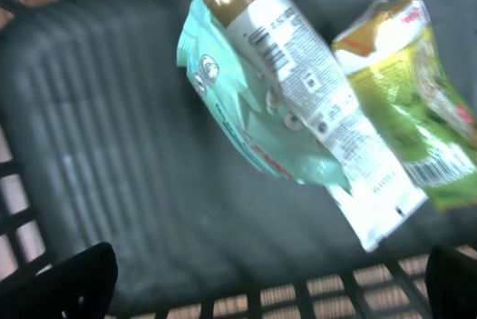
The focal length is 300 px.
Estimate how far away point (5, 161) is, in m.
0.201
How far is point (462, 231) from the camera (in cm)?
23.1
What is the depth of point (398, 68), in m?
0.169
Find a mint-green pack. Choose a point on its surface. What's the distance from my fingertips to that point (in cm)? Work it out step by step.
Where the fingertips would meet: pixel (262, 261), depth ~ 9.5 cm
Mint-green pack: pixel (271, 138), depth ~ 16.5 cm
Forward = object depth - fingertip depth = 16.5 - 9.5 = 7.0 cm
Right of the fingertips ~ 0.4 cm
Down from the fingertips ~ -4.4 cm
Straight-line distance = sqrt(forward**2 + right**2 + down**2) = sqrt(7.0**2 + 0.4**2 + (-4.4)**2) = 8.3 cm
